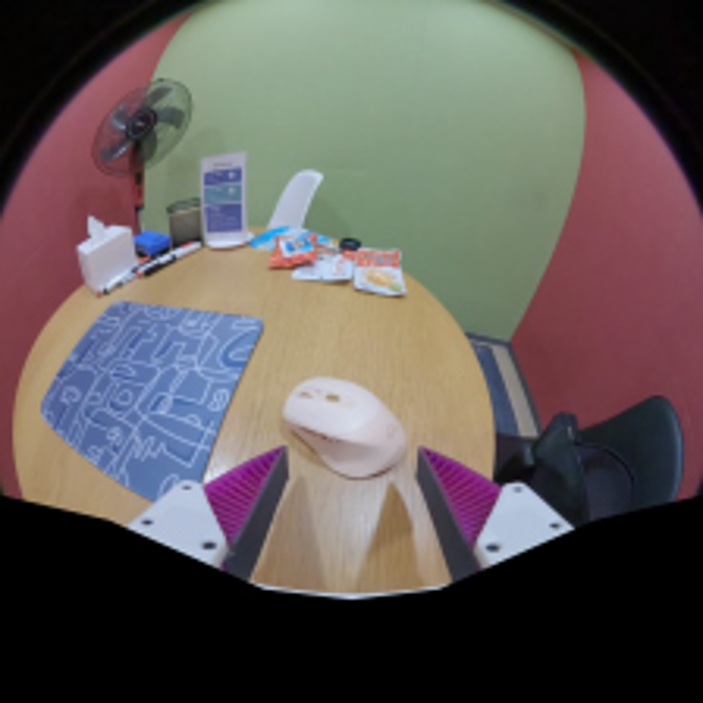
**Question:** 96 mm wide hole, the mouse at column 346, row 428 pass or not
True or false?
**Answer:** True.

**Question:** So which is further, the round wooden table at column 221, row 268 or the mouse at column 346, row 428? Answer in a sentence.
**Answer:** Checking the round wooden table at column 221, row 268 against the mouse at column 346, row 428, the farther from the camera turns out to be the round wooden table.

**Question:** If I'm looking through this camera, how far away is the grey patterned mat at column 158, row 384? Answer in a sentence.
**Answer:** The z-distance from the camera to the grey patterned mat at column 158, row 384 is 9.4 in.

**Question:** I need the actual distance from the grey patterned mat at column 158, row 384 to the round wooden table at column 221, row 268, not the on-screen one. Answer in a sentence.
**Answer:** The distance from the grey patterned mat at column 158, row 384 to the round wooden table at column 221, row 268 is 10.6 in.

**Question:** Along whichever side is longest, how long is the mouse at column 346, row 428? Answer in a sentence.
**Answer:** Taking its longest dimension, the mouse at column 346, row 428 measures about 4.0 in.

